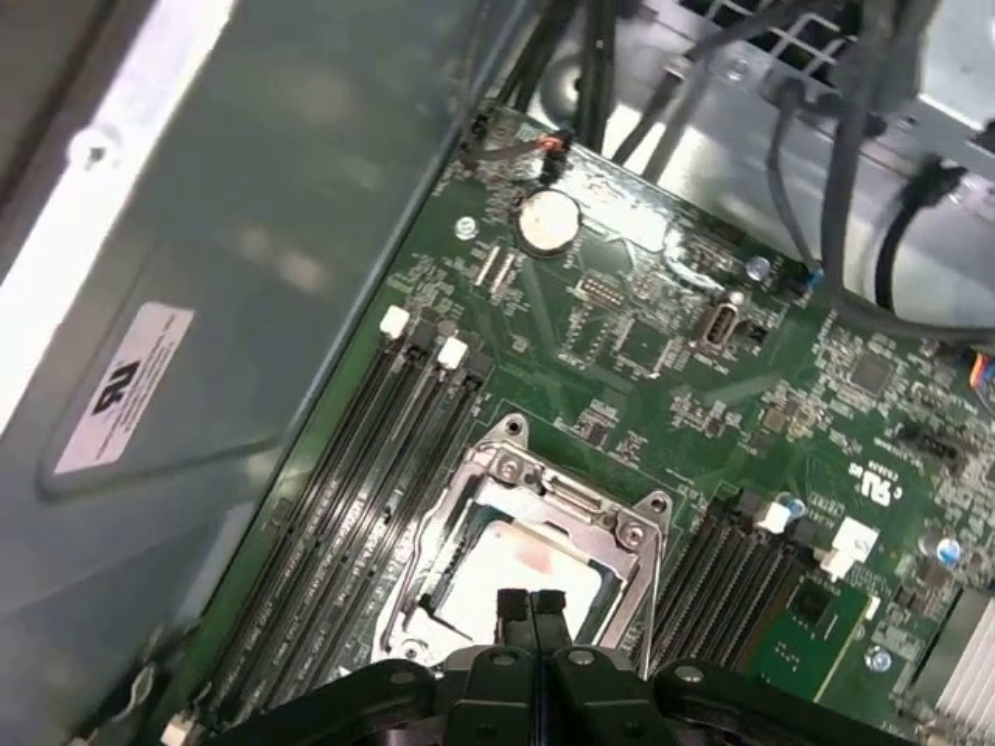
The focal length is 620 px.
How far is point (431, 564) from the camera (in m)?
0.21
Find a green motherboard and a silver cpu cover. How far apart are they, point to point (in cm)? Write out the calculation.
Green motherboard: pixel (675, 358), depth: about 21.1 cm
Silver cpu cover: pixel (513, 521), depth: about 20.4 cm
Difference across the image: about 7.7 cm
Depth difference = 21.1 - 20.4 = 0.7 cm
Straight-line distance = sqrt(difference across the image^2 + depth difference^2) = sqrt(7.7^2 + 0.7^2) = 7.7 cm
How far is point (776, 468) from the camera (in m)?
0.21
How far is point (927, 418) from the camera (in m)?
0.21
